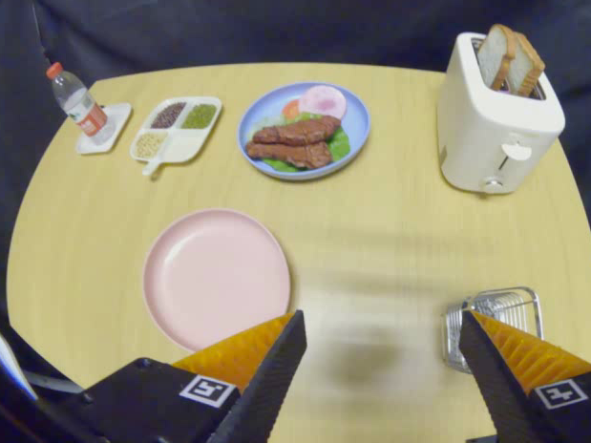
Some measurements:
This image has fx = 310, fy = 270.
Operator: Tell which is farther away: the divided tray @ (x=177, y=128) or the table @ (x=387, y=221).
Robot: The divided tray
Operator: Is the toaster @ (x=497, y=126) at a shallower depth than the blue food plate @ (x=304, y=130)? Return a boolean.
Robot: True
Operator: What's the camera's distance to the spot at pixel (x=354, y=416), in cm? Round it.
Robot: Around 28 centimeters
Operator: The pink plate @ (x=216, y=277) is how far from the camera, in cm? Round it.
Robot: Around 38 centimeters
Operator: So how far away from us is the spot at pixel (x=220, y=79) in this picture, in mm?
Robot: Around 581 millimeters
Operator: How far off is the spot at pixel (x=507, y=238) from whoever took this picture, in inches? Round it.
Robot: Around 14 inches
